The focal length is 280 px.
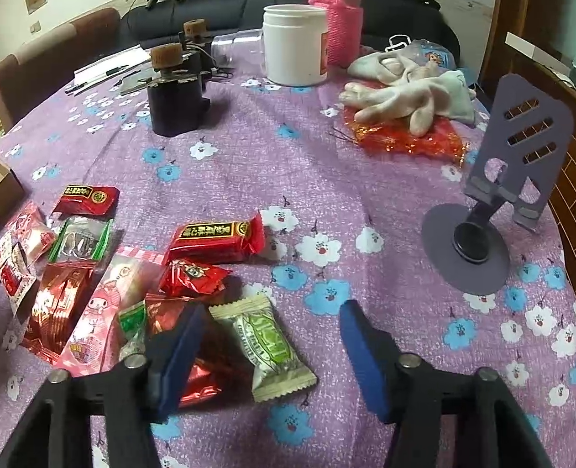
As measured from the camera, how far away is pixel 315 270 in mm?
169

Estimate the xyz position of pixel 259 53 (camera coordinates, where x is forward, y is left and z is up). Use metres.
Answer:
(0.330, 0.036, 0.250)

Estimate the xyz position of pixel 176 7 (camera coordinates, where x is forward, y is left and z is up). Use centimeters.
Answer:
(103.0, 56.4, 119.4)

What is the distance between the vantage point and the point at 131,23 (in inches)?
42.06

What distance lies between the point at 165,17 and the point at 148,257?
155.6 cm

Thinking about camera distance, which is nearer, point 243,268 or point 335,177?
point 243,268

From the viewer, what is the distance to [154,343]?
0.264ft

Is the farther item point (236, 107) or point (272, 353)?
point (236, 107)

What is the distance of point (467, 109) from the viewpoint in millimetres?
255

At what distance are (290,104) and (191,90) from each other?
0.363 feet

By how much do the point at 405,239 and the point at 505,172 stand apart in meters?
0.08

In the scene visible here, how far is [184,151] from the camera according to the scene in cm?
24.1

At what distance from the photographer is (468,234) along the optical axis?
0.592 ft

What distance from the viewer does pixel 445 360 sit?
5.14 inches

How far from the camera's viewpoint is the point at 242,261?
0.17 metres

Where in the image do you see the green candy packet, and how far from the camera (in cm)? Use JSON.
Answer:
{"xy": [270, 347], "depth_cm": 11.9}

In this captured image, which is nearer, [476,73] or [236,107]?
[236,107]

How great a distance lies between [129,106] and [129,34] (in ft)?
4.62
